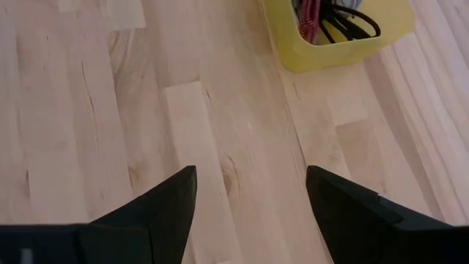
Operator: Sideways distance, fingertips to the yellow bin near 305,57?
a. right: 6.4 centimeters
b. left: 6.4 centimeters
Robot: a.
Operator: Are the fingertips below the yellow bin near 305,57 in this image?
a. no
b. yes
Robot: b.
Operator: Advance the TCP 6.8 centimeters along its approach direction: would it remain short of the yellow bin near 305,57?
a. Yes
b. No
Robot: a.
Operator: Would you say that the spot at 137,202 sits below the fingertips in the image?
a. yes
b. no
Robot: a.
